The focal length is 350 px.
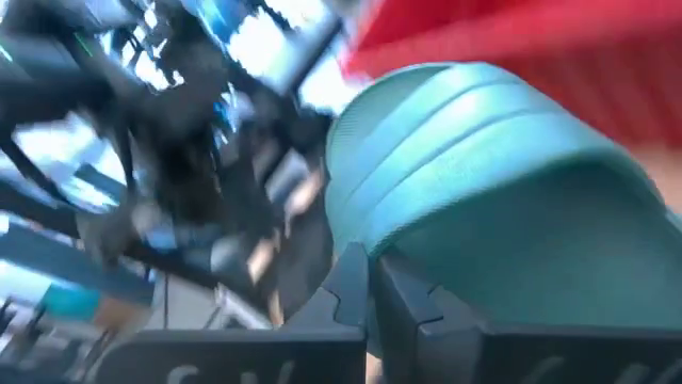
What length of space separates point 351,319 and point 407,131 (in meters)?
0.069

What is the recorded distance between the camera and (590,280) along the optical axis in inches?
4.32

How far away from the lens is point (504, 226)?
10.9 cm

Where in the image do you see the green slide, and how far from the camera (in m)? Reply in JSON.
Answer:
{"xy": [501, 214], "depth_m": 0.107}

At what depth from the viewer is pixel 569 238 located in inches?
4.29

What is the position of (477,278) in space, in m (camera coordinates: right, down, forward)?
(0.045, 0.028, 0.112)

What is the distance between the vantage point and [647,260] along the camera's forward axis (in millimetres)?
106

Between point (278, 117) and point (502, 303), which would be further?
point (278, 117)

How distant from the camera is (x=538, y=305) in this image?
0.112 m

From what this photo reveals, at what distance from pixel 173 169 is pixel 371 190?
0.655 feet

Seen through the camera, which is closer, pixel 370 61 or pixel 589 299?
pixel 589 299

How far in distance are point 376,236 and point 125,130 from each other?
9.19 inches

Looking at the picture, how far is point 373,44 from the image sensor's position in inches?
19.35

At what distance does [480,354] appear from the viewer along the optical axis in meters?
0.042

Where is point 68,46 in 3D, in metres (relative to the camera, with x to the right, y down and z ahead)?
(-0.201, -0.109, 0.254)

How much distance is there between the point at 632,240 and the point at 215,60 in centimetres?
55.1

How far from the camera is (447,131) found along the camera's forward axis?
10.2cm

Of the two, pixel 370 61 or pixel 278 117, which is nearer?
pixel 370 61
